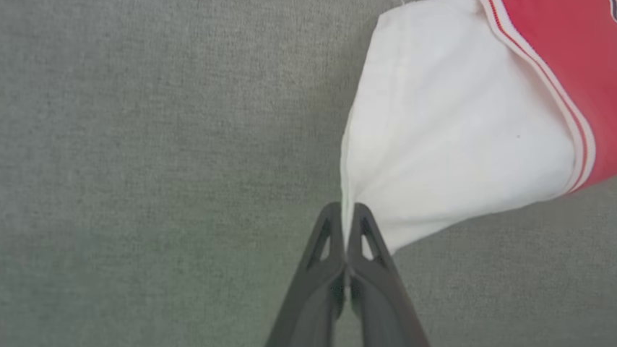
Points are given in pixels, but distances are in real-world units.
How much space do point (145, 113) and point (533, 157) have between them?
0.586 feet

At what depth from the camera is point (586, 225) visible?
0.183 m

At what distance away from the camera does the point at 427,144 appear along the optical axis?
149 mm

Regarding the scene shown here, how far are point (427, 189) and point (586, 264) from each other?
0.411 ft

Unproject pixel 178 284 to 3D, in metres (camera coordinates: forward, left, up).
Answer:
(0.168, 0.057, -0.049)

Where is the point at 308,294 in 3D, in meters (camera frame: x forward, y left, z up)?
(0.069, 0.000, -0.023)

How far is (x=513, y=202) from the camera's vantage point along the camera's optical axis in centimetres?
15.6

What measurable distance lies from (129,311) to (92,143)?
7.5 cm

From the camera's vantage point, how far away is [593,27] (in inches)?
6.95

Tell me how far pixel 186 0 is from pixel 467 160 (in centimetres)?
14.9

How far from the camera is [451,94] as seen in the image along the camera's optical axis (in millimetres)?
155

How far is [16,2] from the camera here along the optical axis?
0.165m

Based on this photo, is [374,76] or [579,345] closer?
[374,76]

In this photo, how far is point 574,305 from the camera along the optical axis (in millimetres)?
189

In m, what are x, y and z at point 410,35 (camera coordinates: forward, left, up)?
(0.160, -0.048, 0.065)

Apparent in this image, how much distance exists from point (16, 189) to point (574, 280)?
0.282 metres

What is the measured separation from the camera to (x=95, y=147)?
16.4 cm

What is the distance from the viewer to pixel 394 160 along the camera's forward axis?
14.5 centimetres
